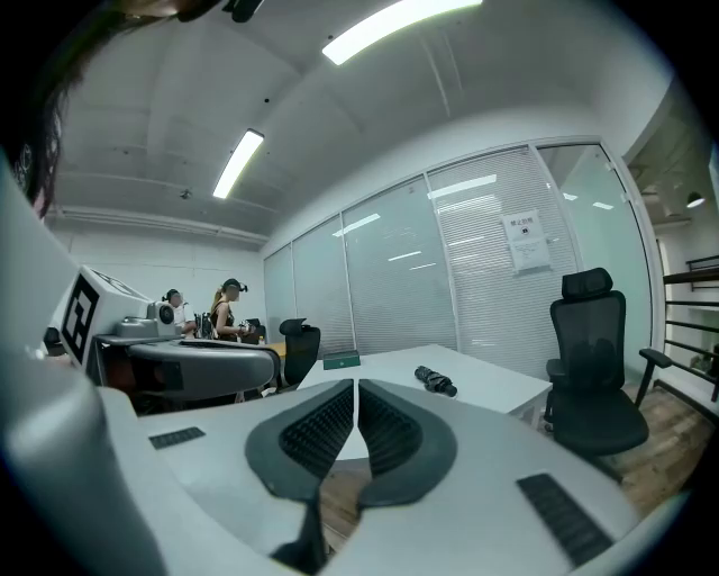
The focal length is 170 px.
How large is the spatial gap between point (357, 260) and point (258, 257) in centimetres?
220.3

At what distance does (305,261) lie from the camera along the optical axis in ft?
7.409

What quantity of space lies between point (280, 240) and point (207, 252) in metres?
1.292

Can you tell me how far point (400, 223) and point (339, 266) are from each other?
81.8 centimetres

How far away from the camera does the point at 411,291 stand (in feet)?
4.873

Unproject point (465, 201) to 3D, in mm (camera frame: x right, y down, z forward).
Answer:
(898, -745, 1212)

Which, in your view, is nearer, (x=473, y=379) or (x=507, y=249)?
(x=473, y=379)

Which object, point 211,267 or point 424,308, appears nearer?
point 424,308

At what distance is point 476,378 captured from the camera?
0.614m

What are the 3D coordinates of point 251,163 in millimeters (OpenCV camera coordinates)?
(-1633, -1893, 1944)

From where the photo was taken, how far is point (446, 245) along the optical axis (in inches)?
51.76

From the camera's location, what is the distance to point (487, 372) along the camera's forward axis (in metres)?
0.637

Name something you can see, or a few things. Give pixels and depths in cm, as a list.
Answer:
- umbrella [437,381]: 55.7 cm

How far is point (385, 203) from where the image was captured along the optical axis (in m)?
1.630

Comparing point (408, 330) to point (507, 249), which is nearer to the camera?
point (507, 249)

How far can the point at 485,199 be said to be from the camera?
111.6cm

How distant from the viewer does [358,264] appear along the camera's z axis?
179.4 centimetres

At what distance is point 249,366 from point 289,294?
2.537m
